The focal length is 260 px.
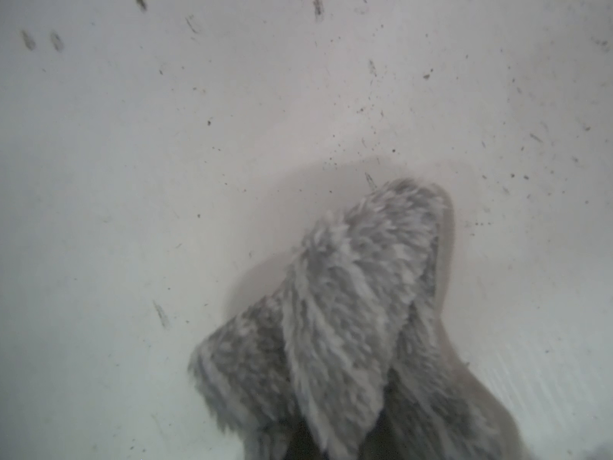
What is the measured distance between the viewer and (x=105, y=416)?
0.11m

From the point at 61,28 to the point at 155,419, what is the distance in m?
0.16

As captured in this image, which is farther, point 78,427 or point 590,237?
point 78,427

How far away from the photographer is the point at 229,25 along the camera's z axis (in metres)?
0.11

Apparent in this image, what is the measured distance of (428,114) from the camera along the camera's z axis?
96 mm

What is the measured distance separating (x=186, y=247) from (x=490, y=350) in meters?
0.12

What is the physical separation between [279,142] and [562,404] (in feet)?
0.44

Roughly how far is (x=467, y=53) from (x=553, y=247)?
74 mm

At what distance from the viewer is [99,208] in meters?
0.11

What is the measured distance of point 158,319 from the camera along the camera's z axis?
10.7cm

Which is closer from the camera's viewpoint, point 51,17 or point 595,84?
point 595,84

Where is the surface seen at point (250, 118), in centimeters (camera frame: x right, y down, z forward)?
(-2.2, -4.2, 10.7)

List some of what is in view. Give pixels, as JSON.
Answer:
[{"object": "cloth", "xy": [360, 298]}]

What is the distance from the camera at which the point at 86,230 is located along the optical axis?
0.11 meters

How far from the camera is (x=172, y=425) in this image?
0.341 ft

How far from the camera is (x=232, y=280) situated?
0.340 feet

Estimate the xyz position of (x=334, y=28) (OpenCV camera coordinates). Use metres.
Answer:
(0.012, -0.075, 0.104)

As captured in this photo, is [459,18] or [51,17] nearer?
[459,18]
